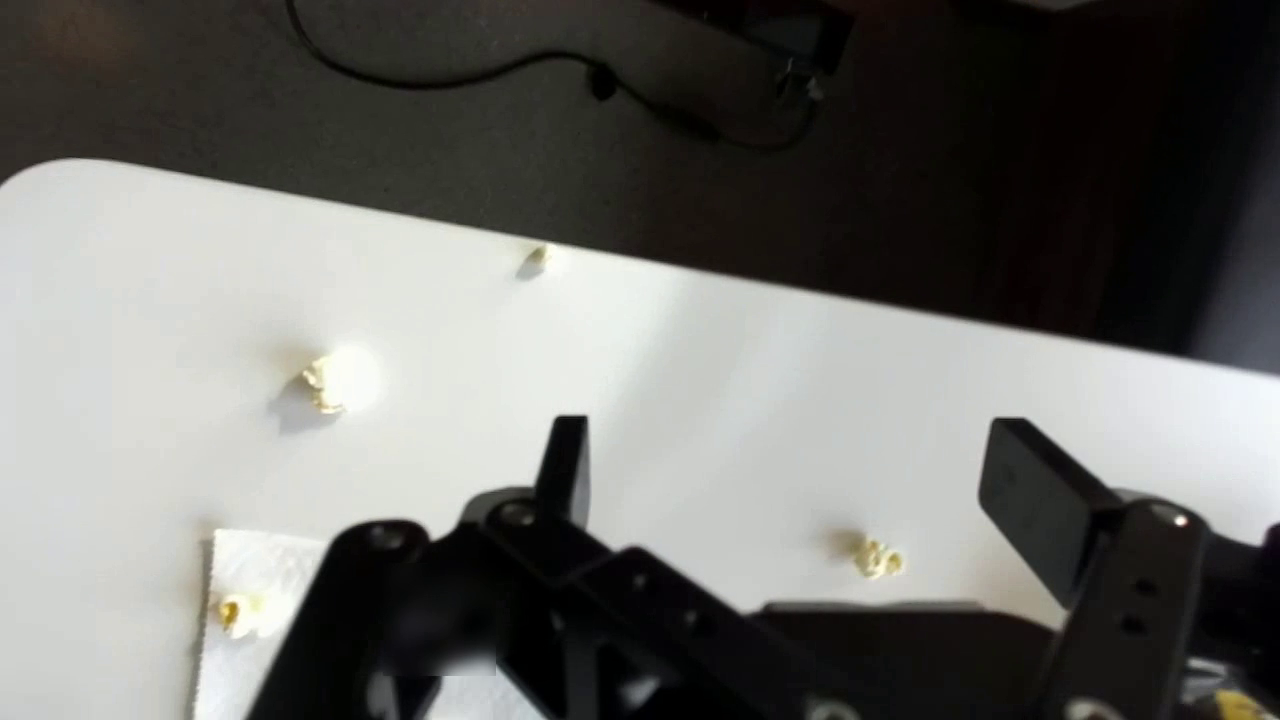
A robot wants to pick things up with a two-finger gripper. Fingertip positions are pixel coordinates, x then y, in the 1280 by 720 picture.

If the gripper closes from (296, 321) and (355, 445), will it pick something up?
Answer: Yes

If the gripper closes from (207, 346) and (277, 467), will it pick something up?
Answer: No

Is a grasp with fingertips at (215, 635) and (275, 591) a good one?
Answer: Yes

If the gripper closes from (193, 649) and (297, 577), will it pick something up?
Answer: Yes

